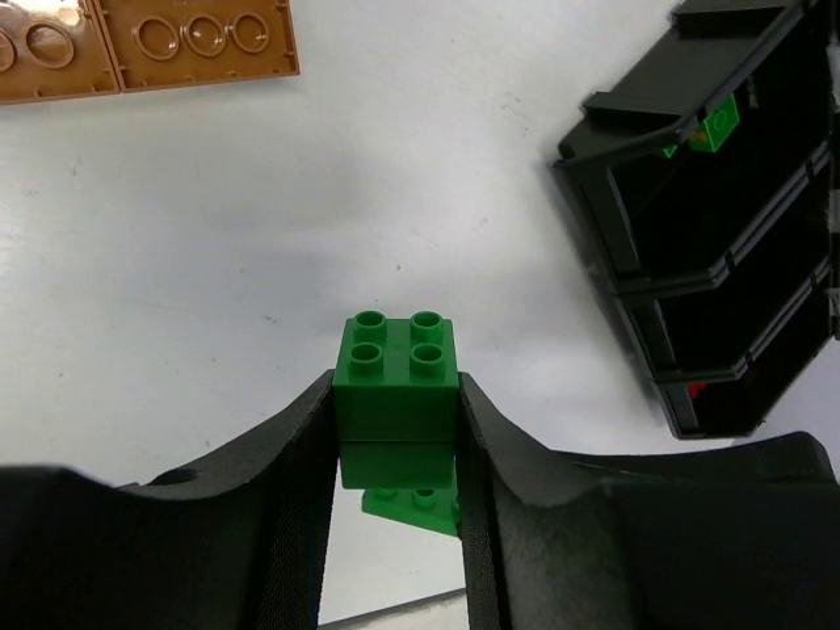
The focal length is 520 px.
(1) Does the green block seen at (x=395, y=381) surpass 2 centimeters in width?
Solution: yep
(2) Estimate the distance between the camera and the green block seen at (x=395, y=381).
Solution: 12.7 centimeters
